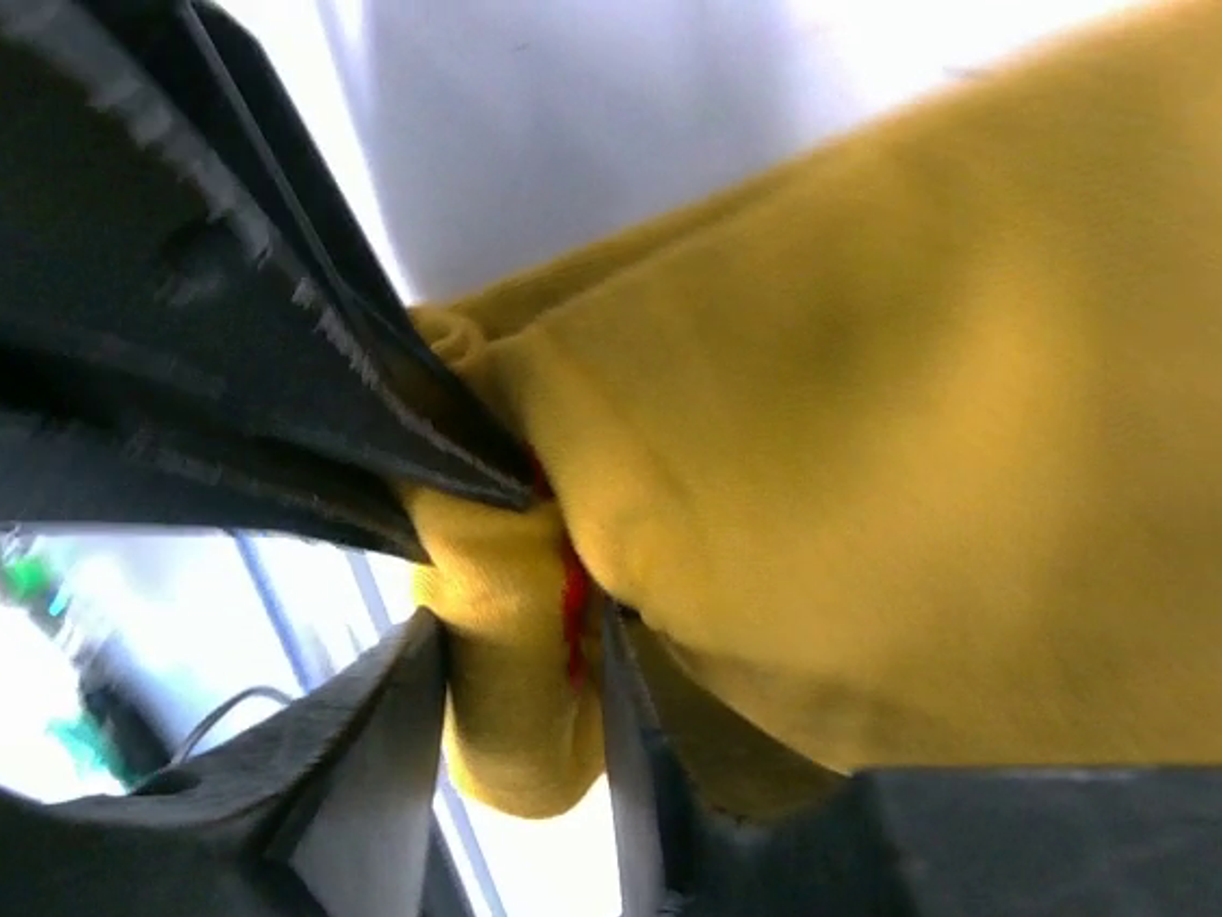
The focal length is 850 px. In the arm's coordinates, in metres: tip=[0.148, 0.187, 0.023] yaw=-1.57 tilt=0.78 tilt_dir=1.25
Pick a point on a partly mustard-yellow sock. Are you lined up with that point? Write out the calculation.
Partly mustard-yellow sock: at (874, 417)
Going straight down, the gripper lands at: (522, 621)
Offset right in the image ≈ 0.047 m
Offset up in the image ≈ 0.056 m
Image right, in the arm's axes = (cos(yaw), sin(yaw)) = (cos(-1.57), sin(-1.57)) = (0.001, -1.000)
Image up, in the arm's axes = (-sin(yaw), cos(yaw)) = (1.000, 0.001)
Move = offset right × image right + offset up × image up = 0.047 × (0.001, -1.000) + 0.056 × (1.000, 0.001) = (0.056, -0.047) m
Goal = tip + move = (0.148, 0.187) + (0.056, -0.047) = (0.204, 0.140) m
Length of the move = √(0.056² + (-0.047)²) = 0.073 m
Lined up (within 0.02 m)? 0.073 ≥ 0.02, so no
